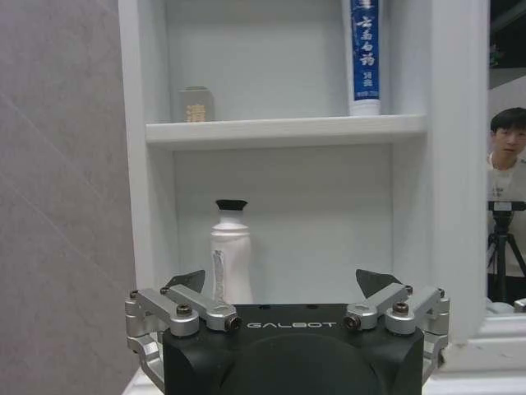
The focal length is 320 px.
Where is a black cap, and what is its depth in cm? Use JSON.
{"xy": [232, 205], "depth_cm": 33.1}
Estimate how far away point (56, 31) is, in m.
0.390
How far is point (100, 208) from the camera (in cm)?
41.0
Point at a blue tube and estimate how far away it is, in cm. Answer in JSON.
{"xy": [363, 53], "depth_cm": 34.0}
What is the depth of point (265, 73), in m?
0.389
